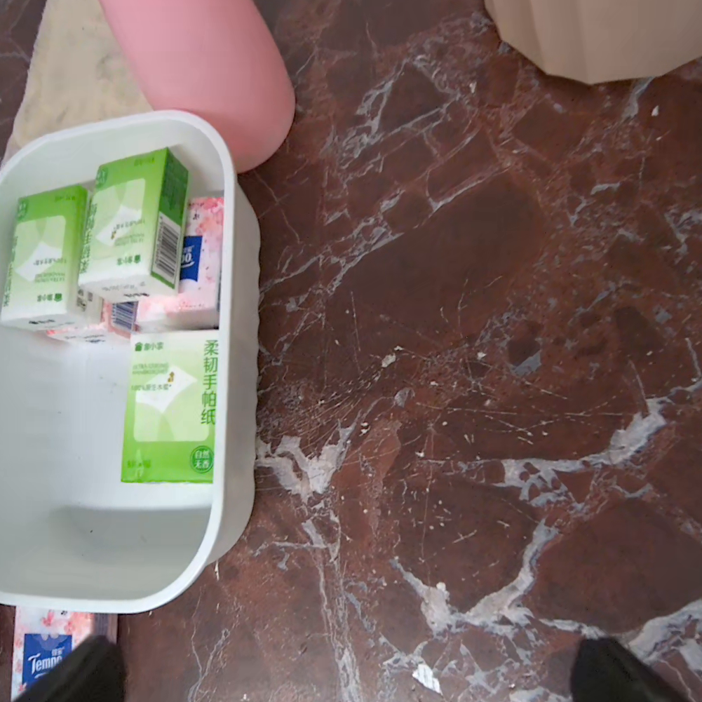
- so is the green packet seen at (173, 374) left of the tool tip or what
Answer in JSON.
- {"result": true}
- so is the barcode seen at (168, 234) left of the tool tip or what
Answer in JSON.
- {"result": true}
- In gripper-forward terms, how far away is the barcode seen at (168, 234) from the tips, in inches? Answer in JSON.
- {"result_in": 8.3}
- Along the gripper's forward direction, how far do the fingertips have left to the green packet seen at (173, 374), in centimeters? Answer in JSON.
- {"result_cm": 15.3}
